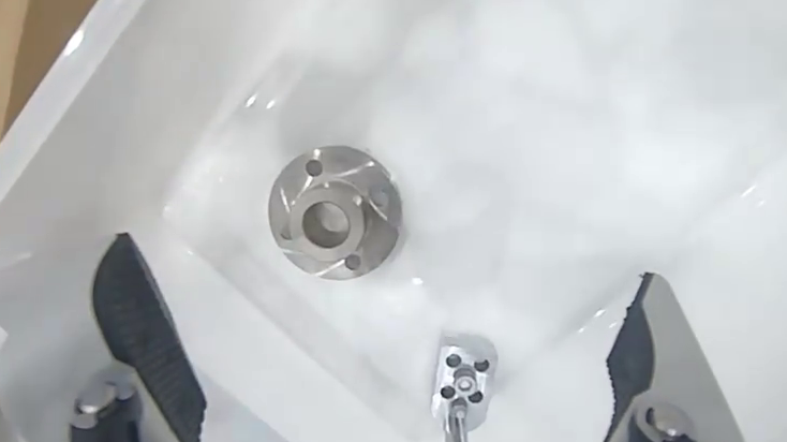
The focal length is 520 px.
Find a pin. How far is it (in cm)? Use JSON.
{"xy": [461, 396], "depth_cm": 23.2}
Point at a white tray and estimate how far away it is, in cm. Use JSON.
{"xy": [39, 116], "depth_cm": 12.2}
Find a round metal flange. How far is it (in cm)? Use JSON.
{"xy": [332, 212], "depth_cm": 20.6}
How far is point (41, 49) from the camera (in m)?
0.151
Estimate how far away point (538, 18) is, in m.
0.187
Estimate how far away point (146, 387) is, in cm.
9.1
